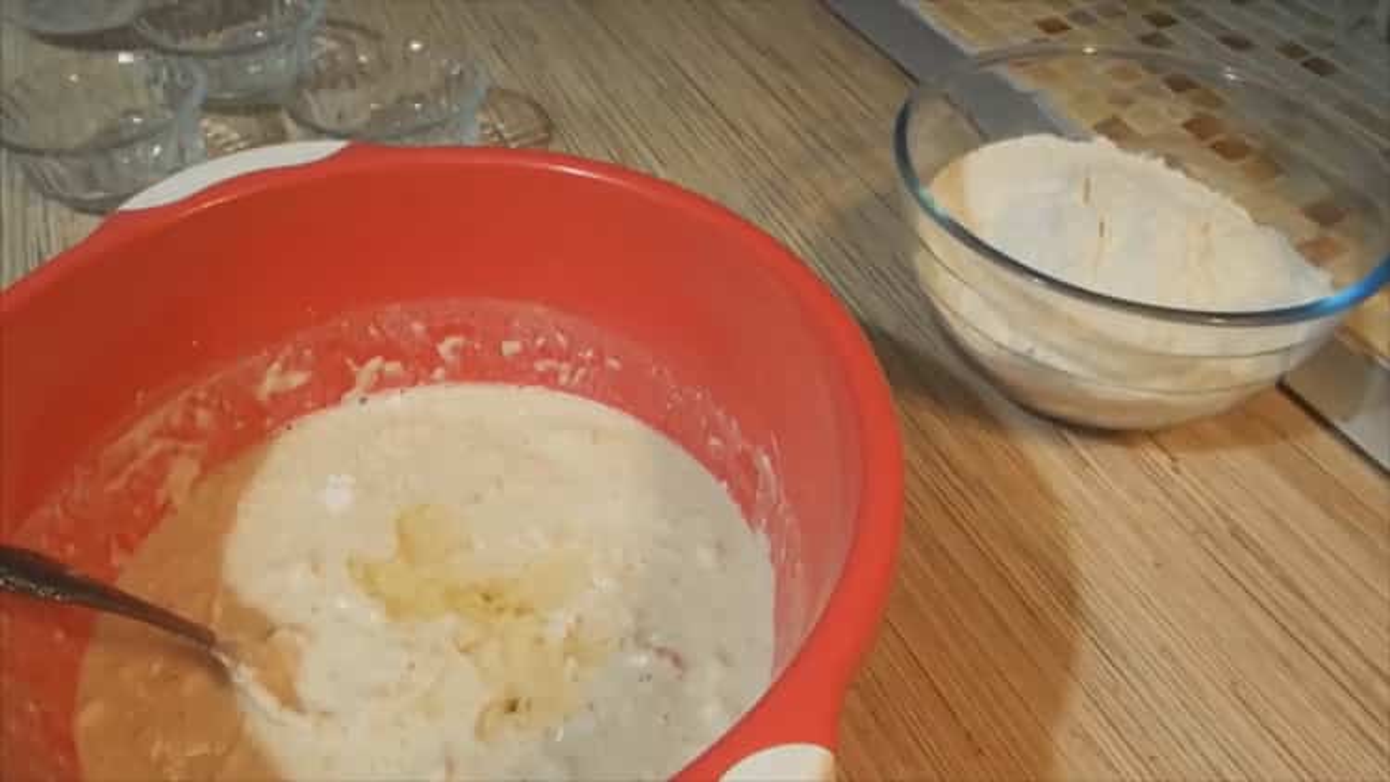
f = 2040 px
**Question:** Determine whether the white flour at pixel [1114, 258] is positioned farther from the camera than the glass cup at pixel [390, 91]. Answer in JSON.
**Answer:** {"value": false}

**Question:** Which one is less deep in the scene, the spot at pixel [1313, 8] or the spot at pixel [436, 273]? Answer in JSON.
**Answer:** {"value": "spot at pixel [436, 273]"}

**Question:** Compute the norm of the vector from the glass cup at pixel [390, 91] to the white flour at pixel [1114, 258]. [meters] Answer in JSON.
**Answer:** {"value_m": 0.365}

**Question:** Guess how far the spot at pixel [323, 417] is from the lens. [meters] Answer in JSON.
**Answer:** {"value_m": 0.811}

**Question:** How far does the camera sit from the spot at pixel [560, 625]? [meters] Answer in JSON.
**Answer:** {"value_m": 0.744}

